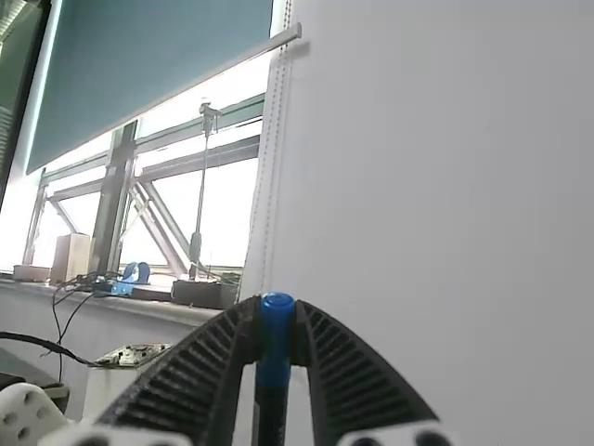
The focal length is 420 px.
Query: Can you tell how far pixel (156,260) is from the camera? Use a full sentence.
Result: Pixel (156,260) sits 137.3 cm from the camera.
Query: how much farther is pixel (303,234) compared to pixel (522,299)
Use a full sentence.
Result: How much farther pixel (303,234) is than pixel (522,299) from the camera: 23.5 cm.
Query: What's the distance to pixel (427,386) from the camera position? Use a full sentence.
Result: Pixel (427,386) lies at roughly 51.5 cm from the camera.
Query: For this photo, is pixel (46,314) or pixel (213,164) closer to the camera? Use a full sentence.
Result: Between pixel (46,314) and pixel (213,164), the one that comes first in depth is pixel (213,164).
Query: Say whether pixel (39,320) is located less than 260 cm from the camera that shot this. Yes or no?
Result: yes
